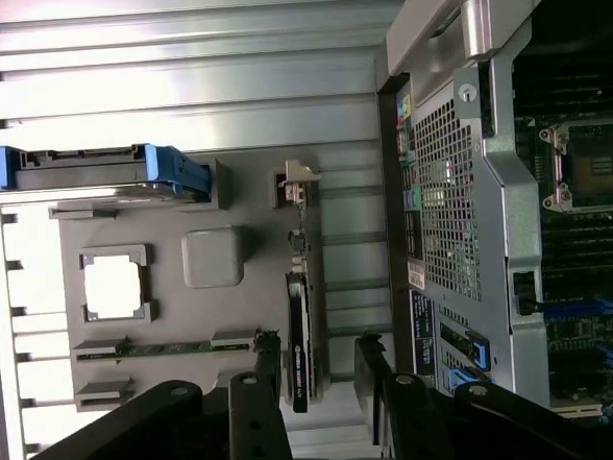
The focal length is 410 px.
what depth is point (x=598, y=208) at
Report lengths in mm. 343
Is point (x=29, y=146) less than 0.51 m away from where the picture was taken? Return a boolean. True
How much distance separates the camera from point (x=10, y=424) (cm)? 34.6
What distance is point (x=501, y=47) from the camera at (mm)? 194
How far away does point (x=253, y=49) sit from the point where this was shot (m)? 0.345
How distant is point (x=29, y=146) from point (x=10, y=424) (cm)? 24.1
